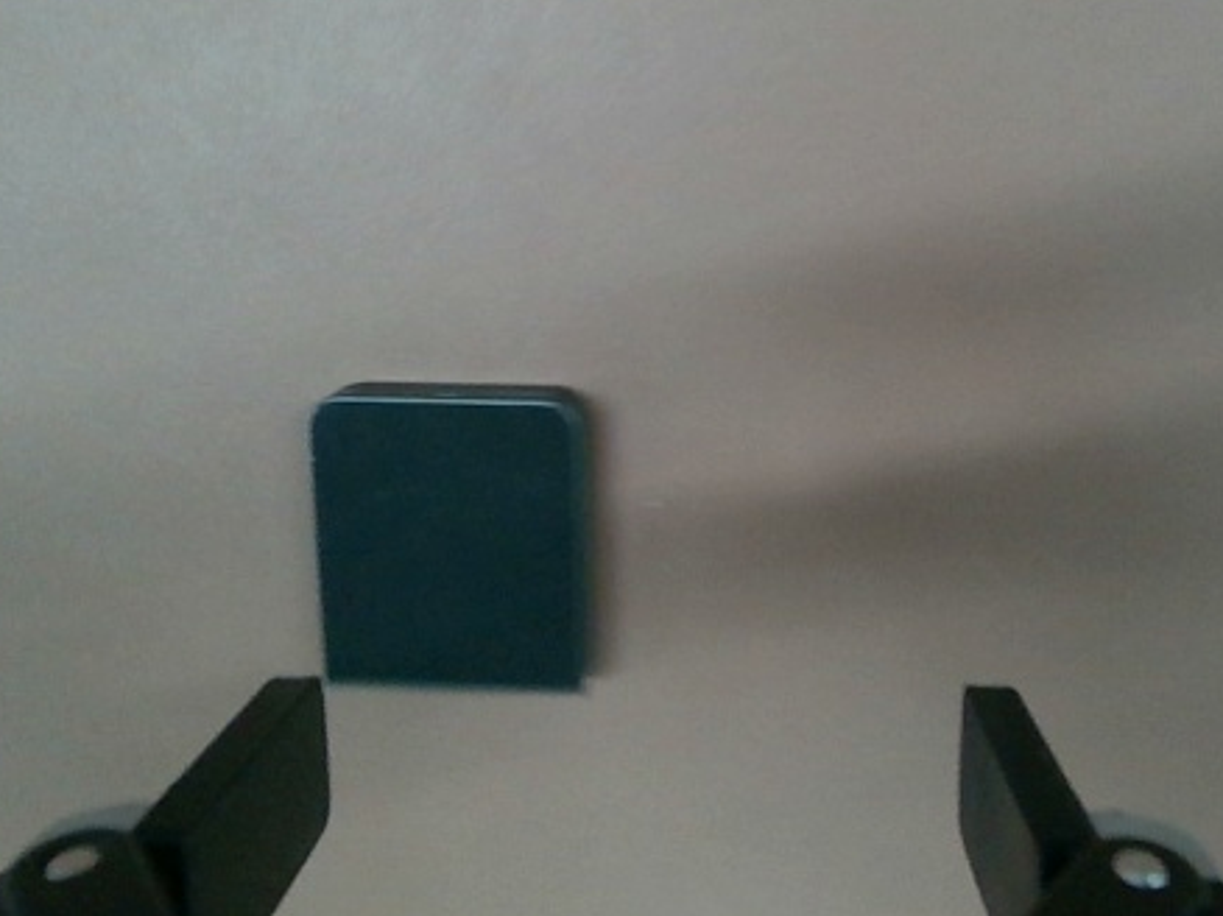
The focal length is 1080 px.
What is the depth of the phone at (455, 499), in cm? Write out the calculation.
Real span ≈ 8.2 cm
Edge pixels: (455, 386), (455, 688)
Span in pixels = 688 - 386 = 302 px
Depth = focal length × real span / span in pixels = 1080 × 8.2 / 302 = 29.3 cm
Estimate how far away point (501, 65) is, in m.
0.279
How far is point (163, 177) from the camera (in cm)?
28.5
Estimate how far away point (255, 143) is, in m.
0.284
